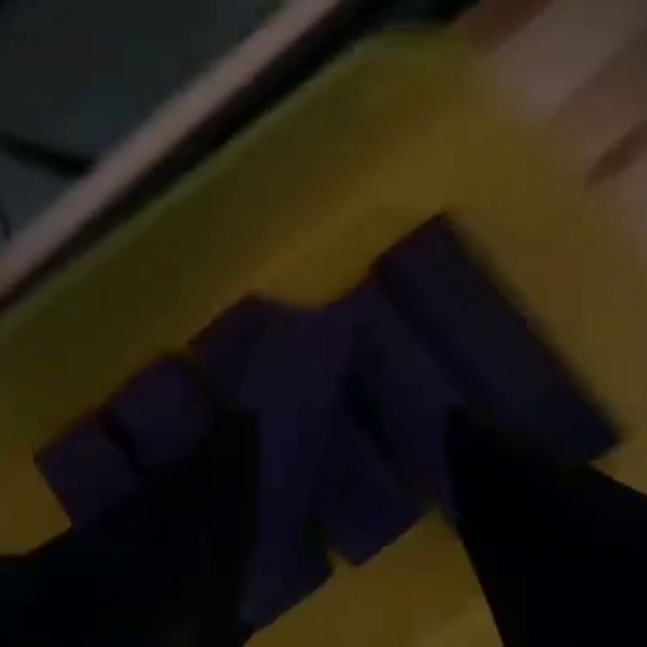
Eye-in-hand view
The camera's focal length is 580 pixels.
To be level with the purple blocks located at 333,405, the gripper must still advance 0.026 m.
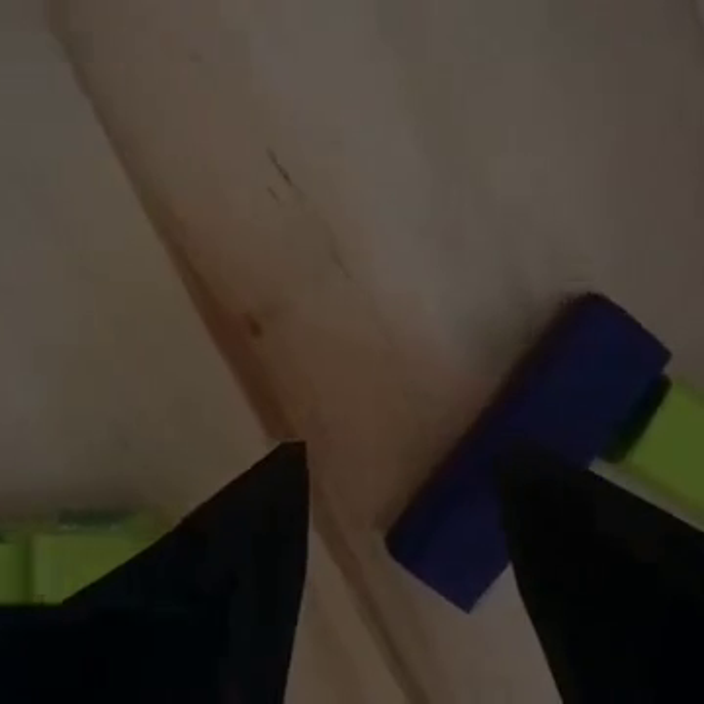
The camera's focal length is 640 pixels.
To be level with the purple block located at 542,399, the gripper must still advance 0.032 m.
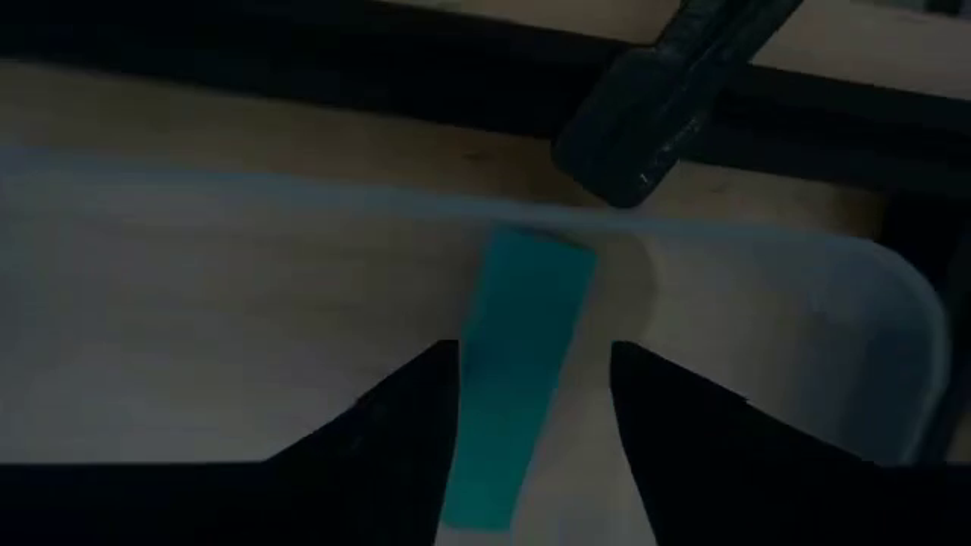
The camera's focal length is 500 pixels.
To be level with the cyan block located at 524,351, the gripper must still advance 0.011 m.
